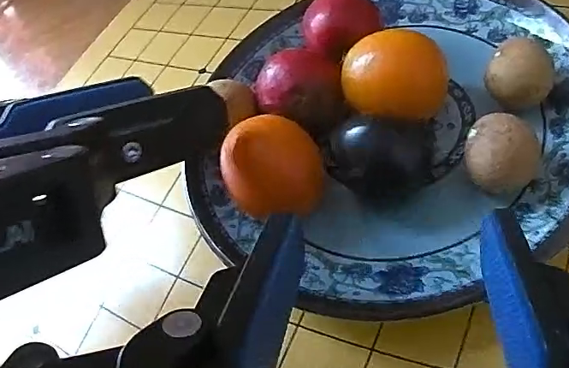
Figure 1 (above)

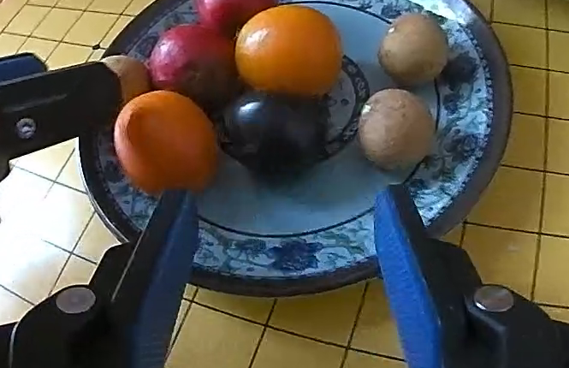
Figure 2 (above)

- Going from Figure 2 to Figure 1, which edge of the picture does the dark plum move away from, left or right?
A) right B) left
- B
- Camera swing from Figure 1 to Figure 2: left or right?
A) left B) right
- B
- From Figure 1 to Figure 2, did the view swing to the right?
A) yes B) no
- A
